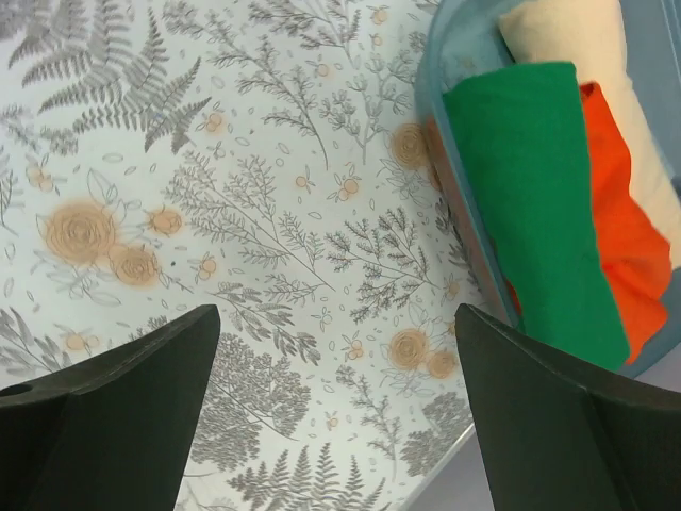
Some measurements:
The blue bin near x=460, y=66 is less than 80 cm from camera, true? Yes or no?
Yes.
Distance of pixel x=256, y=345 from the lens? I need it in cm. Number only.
33.9
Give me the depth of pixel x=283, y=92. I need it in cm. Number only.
32.2
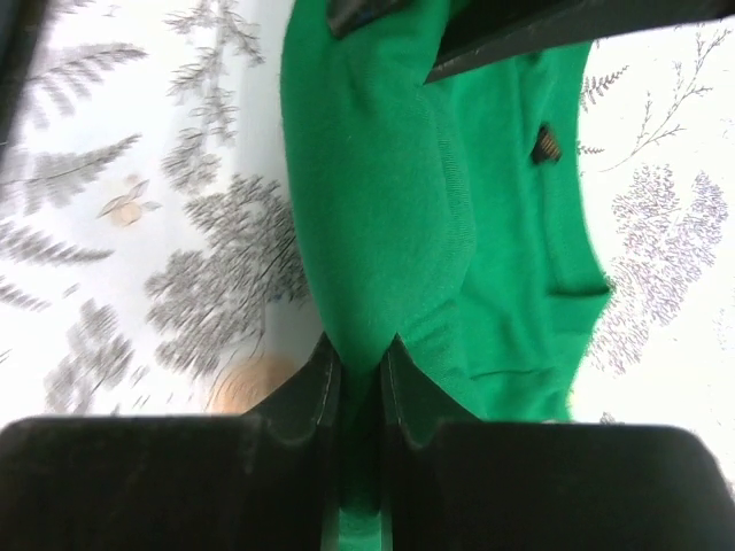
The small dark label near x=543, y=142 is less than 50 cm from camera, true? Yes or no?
Yes.
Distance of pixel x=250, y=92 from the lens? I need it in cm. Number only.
16.9
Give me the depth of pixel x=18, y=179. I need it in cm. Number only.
15.0
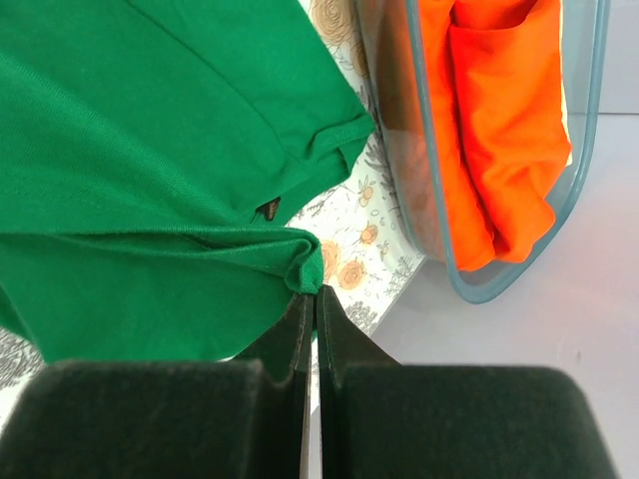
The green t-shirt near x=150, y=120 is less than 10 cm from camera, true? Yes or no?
No.
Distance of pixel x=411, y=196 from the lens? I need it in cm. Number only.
31.3
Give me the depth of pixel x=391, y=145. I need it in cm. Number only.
29.9
